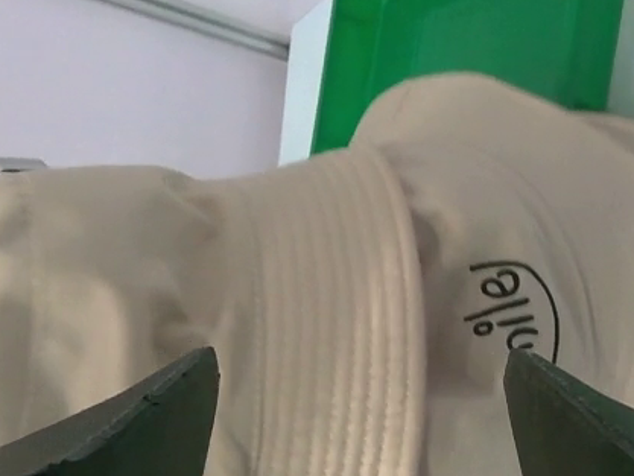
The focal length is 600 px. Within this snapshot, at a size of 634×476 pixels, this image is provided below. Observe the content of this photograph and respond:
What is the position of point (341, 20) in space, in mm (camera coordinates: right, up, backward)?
(29, 256, -719)

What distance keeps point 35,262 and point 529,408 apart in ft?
0.471

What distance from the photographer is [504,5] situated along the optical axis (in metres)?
0.536

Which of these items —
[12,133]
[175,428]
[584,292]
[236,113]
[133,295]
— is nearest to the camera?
[175,428]

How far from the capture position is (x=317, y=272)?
20.2 centimetres

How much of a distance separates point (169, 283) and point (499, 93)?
0.189 metres

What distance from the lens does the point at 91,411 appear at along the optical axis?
9.9 centimetres

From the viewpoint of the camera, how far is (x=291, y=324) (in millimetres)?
195

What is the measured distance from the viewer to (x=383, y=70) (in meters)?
0.710

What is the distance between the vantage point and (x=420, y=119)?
30.0cm

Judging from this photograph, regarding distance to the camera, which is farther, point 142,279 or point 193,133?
point 193,133

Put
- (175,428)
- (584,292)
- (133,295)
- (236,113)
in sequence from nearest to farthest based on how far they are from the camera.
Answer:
(175,428) → (133,295) → (584,292) → (236,113)

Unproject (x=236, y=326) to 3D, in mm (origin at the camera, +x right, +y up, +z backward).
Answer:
(-26, -28, -193)

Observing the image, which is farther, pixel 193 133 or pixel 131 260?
pixel 193 133

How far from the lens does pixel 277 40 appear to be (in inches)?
40.73

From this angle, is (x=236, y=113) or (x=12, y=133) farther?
(x=236, y=113)

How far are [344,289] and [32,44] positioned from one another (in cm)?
83.9

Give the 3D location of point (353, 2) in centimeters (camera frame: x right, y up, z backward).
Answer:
(4.3, 27.8, -71.9)

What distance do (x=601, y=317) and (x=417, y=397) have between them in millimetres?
87

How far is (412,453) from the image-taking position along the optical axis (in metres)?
0.184

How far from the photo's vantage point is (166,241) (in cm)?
19.5

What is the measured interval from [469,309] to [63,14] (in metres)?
0.877

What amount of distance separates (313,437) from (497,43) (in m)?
0.452
